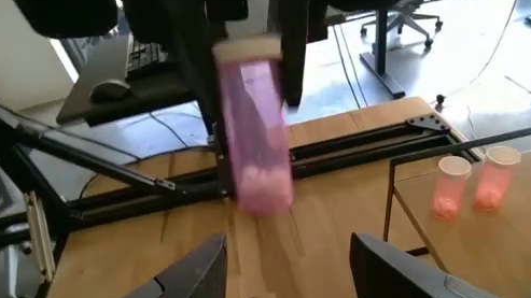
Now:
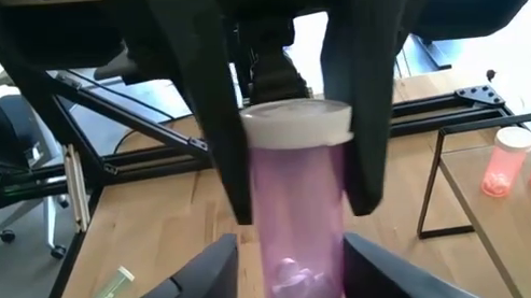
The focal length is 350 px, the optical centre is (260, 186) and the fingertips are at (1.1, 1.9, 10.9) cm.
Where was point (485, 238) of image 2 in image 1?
[438, 258]
